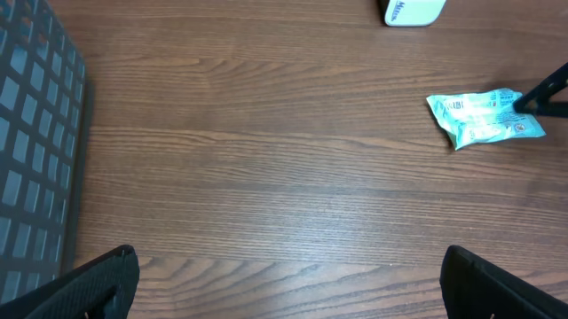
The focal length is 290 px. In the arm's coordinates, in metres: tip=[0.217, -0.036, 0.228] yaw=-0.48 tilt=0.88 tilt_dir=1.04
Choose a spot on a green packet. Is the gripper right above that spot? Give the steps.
Green packet: at (477, 118)
Spot straight below the gripper: (269, 281)
Error right in the picture ≈ 0.280 m
Error up in the picture ≈ 0.209 m
Picture right, in the arm's axes = (cos(yaw), sin(yaw)) = (cos(-0.48), sin(-0.48)) = (0.887, -0.462)
Picture up, in the arm's axes = (-sin(yaw), cos(yaw)) = (0.462, 0.887)
Move = error right * picture right + error up * picture up = 0.280 * (0.887, -0.462) + 0.209 * (0.462, 0.887) = (0.345, 0.056) m
New position = tip + move = (0.217, -0.036) + (0.345, 0.056) = (0.562, 0.020) m
Distance to move = sqrt(0.345^2 + 0.056^2) = 0.350 m
Lined up (within 0.02 m)? 0.350 >= 0.02, so no
